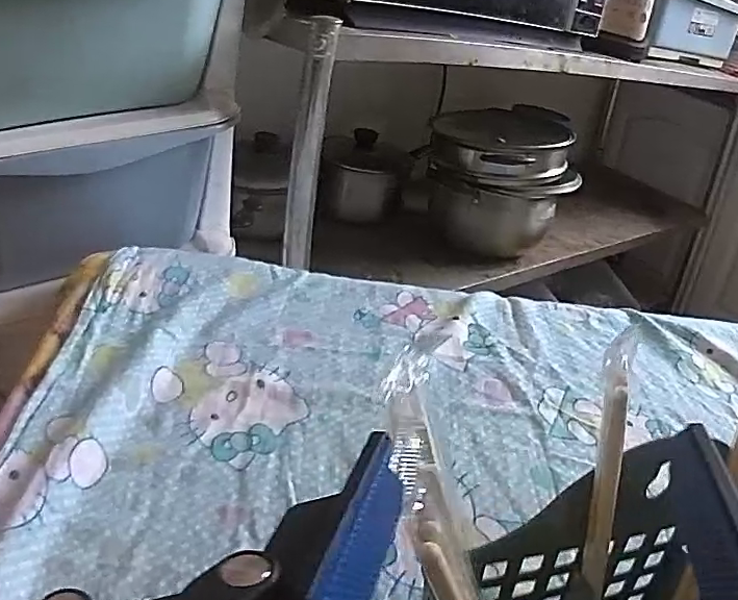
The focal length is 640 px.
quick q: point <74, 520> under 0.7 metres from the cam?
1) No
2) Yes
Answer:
2)
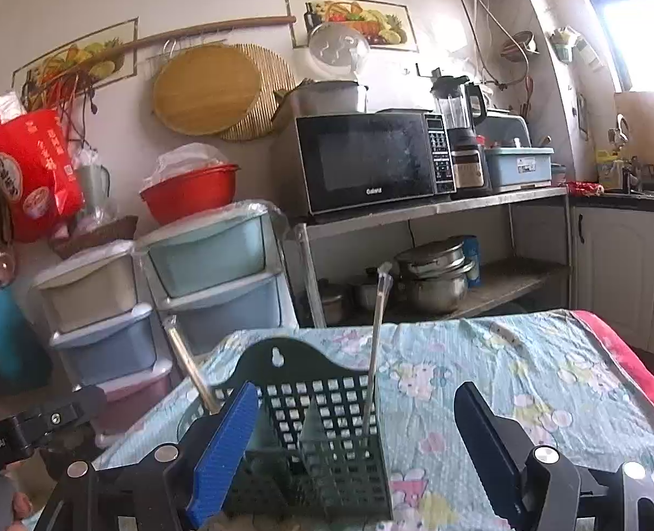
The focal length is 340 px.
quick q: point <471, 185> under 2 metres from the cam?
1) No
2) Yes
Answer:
2)
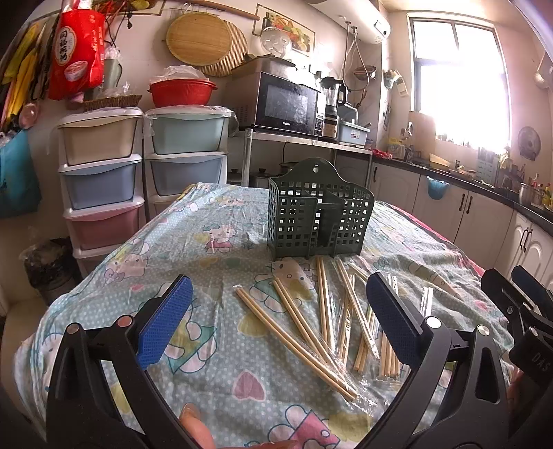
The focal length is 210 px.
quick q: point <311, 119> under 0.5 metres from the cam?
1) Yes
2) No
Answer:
2)
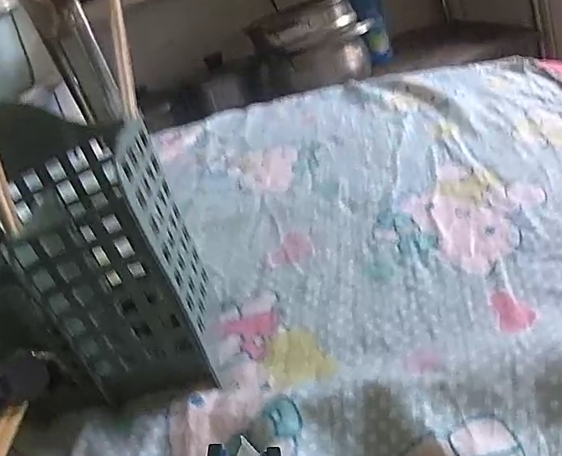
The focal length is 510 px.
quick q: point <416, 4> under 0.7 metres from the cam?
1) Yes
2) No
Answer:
2)
